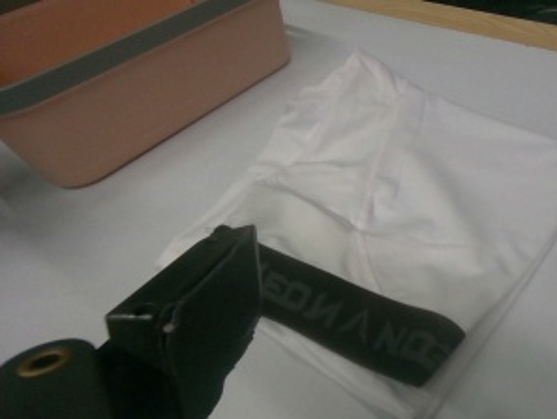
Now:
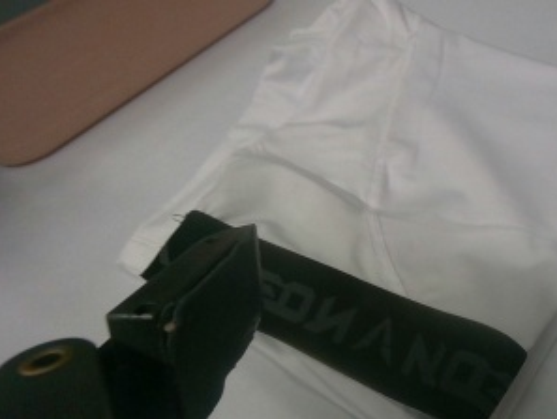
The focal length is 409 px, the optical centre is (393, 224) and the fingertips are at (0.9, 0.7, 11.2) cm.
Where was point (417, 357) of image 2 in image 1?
[385, 336]
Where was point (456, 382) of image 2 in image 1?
[411, 351]
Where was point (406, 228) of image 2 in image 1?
[384, 244]
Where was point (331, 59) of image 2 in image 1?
[333, 112]
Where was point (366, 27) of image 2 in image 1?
[363, 88]
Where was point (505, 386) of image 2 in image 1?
[446, 353]
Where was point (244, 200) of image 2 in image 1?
[260, 219]
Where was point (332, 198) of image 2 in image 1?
[329, 220]
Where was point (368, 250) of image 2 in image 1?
[354, 260]
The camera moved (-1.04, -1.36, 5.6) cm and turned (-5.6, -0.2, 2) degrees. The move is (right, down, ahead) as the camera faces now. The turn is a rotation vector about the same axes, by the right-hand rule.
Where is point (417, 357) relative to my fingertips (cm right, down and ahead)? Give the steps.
Match in image 1: (385, 336)
Lens distortion: small
Corrected for the turn = (385, 336) rotated by (5.6, 0.2, -2) degrees = (390, 294)
Parallax in y = 294 - 357 = -63 px
Pixels from centre = 294 - 224 = 70 px
Depth = (focal length × move down - pixels from centre × move ahead) / parallax = (409 × (-1.36) - 70 × 5.6) / (-63) = (-556.24 - 392) / (-63) = -948.24 / (-63) = 15.1 cm
Right of the camera = (x - centre x) × depth / focal length = (417 - 393) × 15.1 / 409 = 0.9 cm
Down from the camera = (y - centre y) × depth / focal length = (357 - 224) × 15.1 / 409 = 4.9 cm
Offset = (right, down, depth) - fingertips = (0.9, 4.9, 15.1) - (0.9, 0.7, 11.2) = (0.0, 4.2, 3.9) cm
Between the fingers? no
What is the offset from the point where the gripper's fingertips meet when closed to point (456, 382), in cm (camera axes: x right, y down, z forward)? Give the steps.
Match in image 1: (411, 351)
Lens distortion: small
Corrected for the turn = (411, 351) rotated by (5.6, 0.2, -2) degrees = (416, 308)
Parallax in y = 308 - 382 = -74 px
Pixels from centre = 308 - 224 = 84 px
Depth = (focal length × move down - pixels from centre × move ahead) / parallax = (409 × (-1.36) - 84 × 5.6) / (-74) = (-556.24 - 470.4) / (-74) = -1026.64 / (-74) = 13.9 cm
Right of the camera = (x - centre x) × depth / focal length = (456 - 393) × 13.9 / 409 = 2.1 cm
Down from the camera = (y - centre y) × depth / focal length = (382 - 224) × 13.9 / 409 = 5.4 cm
Offset = (right, down, depth) - fingertips = (2.1, 5.4, 13.9) - (0.9, 0.7, 11.2) = (1.2, 4.7, 2.7) cm
Between the fingers? no
